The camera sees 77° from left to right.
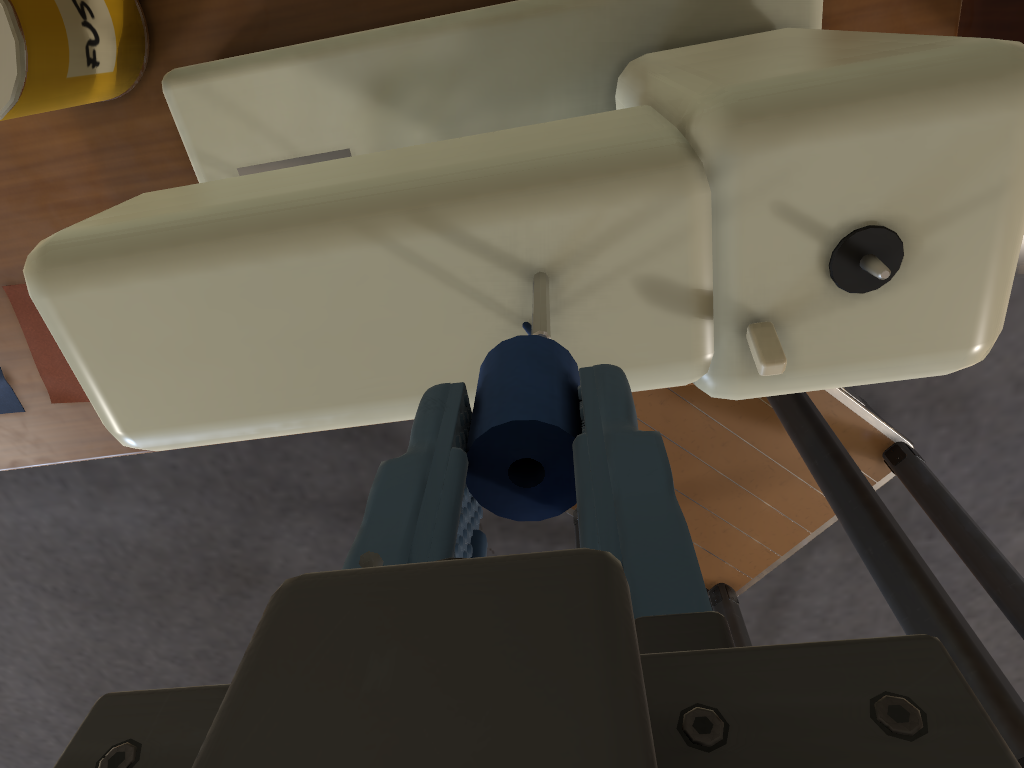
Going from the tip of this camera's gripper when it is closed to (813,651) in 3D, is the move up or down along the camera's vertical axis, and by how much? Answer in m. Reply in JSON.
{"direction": "down", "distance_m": 0.018}

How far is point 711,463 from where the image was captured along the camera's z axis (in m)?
1.365

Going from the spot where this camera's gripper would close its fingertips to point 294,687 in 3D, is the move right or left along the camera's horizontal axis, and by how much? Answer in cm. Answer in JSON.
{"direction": "left", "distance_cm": 2.0}

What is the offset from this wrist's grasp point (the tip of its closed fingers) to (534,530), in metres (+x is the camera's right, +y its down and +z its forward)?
(0.054, 0.368, 1.505)

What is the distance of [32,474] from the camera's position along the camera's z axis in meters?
1.634

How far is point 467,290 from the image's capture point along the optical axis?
0.760 feet

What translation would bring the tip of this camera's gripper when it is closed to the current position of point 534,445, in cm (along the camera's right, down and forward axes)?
(0.0, 0.3, -2.5)

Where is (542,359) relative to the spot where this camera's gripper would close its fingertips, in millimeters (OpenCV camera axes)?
(3, -15, -4)

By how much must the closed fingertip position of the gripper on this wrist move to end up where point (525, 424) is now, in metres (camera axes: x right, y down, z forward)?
(-0.002, -0.001, -0.027)

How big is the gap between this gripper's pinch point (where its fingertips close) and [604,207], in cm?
9.3

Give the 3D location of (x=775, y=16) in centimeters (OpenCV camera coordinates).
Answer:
(15.7, -21.8, 38.3)

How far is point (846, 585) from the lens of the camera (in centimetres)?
171.7

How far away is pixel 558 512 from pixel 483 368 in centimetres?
4.3

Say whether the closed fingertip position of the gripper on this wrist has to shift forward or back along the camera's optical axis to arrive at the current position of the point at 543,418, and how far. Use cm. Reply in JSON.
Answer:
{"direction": "back", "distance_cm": 2.7}

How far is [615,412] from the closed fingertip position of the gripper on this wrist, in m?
0.033

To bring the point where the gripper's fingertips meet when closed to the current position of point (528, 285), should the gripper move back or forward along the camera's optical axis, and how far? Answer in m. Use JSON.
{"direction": "forward", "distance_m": 0.072}

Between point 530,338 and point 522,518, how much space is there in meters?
0.046

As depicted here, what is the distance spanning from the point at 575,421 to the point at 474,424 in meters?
0.022

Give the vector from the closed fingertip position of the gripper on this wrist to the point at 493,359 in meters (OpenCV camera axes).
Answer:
(-0.009, -0.016, 0.003)

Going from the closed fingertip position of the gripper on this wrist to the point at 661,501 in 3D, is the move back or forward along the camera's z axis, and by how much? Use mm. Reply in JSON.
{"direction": "back", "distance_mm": 53}
